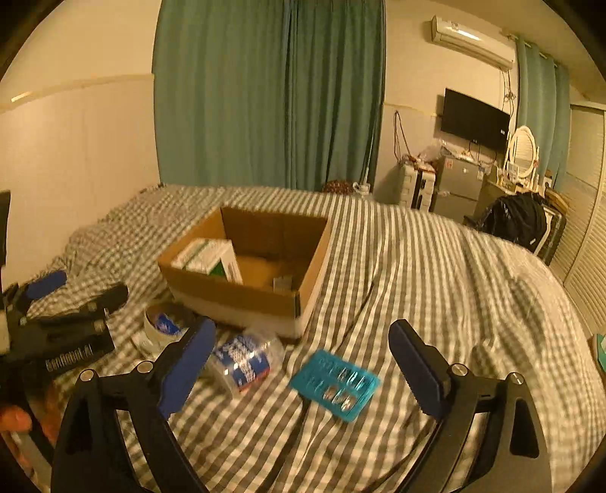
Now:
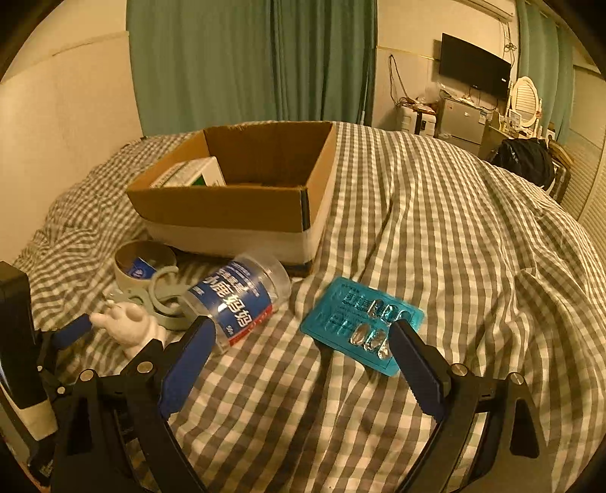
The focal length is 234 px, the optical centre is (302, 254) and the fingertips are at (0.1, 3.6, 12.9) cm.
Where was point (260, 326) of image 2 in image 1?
[260, 380]
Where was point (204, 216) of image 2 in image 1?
[223, 298]
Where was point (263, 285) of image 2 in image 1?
[264, 353]
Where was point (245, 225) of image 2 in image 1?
[254, 309]
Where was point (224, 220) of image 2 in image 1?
[239, 304]
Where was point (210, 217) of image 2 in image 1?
[227, 300]
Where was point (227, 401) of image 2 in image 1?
[234, 429]
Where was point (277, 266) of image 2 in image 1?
[275, 340]
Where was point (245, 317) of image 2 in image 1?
[251, 376]
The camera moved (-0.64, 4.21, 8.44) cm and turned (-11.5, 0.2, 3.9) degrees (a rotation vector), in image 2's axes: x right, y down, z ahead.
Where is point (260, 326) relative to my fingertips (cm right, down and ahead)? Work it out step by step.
Same point in image 1: (260, 380)
Lens distortion: too large to triangulate
Depth by eye ≈ 20.6 cm
Right of the camera ≈ -3.9 cm
Down from the camera ≈ 6.6 cm
Offset = (right, down, depth) - fingertips = (-3.9, 6.6, 20.6) - (0.1, 3.6, 12.9) = (-4.0, 3.0, 7.7) cm
If I closed now, would that point be between the fingertips? no
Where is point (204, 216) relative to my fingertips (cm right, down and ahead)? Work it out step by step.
Same point in image 1: (223, 298)
Lens distortion: too large to triangulate
Depth by eye ≈ 20.9 cm
Right of the camera ≈ -9.4 cm
Down from the camera ≈ -3.6 cm
Offset = (right, down, depth) - fingertips = (-9.4, -3.6, 20.9) - (0.1, 3.6, 12.9) = (-9.5, -7.2, 8.0) cm
If I closed now, would that point be between the fingertips? no
